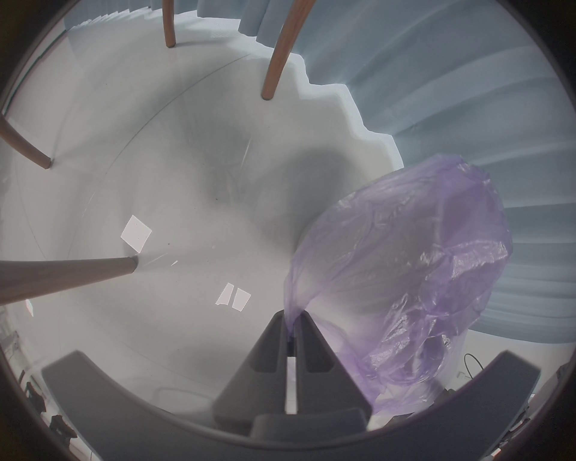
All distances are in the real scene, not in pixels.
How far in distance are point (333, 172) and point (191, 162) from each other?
0.957ft

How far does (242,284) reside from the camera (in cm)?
25.9

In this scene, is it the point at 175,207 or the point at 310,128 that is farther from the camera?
the point at 310,128

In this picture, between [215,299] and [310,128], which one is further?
[310,128]

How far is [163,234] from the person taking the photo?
214mm

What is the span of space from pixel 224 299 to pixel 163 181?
0.750 feet

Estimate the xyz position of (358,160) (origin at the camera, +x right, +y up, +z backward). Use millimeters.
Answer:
(187, 187, -369)

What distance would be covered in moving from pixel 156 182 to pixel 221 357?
1.117 feet

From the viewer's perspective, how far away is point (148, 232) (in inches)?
8.02

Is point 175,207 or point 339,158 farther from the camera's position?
point 339,158

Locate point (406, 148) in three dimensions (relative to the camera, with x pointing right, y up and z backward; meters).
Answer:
(0.367, 0.256, -0.373)

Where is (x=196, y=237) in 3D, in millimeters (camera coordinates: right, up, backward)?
(-150, -11, -235)

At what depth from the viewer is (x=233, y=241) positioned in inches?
10.11

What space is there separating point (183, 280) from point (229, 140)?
0.261m

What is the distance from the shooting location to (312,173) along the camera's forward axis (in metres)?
0.316

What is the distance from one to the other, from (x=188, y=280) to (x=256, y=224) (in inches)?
5.99

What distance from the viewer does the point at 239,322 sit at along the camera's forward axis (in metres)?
0.253

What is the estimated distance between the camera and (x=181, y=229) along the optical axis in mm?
226

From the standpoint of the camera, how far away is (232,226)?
10.10 inches

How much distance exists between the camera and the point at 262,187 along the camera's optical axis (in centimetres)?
27.7

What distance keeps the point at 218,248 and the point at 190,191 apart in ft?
0.355
